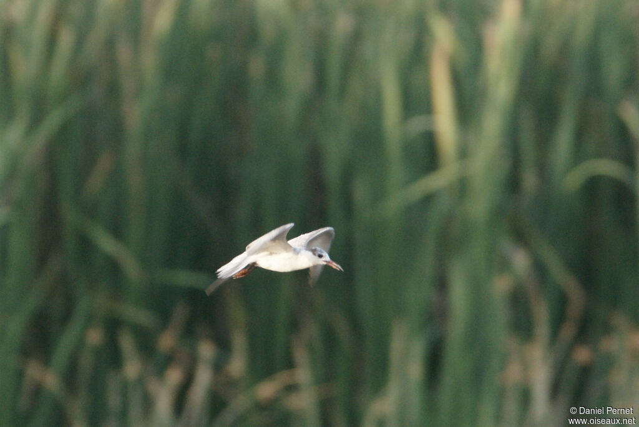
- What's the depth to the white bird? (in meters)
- Around 2.20 m.
